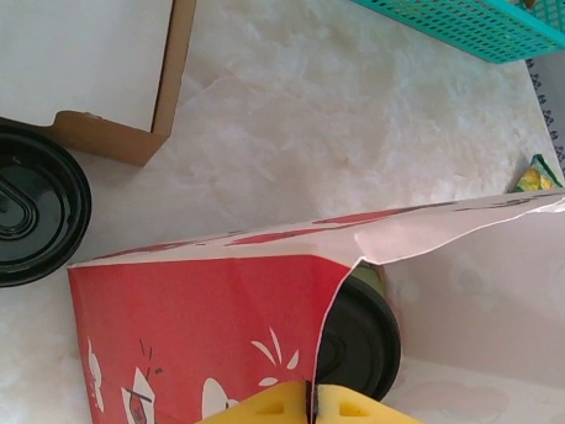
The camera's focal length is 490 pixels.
Operator: Would cropping away the left half of this picture keep the black lid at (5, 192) in view?
Robot: No.
Operator: A vertical line starts at the photo's centre and slides sideways. To cross the black lid before reaching a side edge, which way should it slide, right or left?
Robot: Left.
Operator: Would cropping away the left half of the photo leave the part of the brown cardboard box at (83, 131) in it?
Robot: No.
Operator: If the image centre were the origin and the x-axis pointed right, would the brown cardboard box at (83, 131)'s x value be positive or negative?
Robot: Negative.
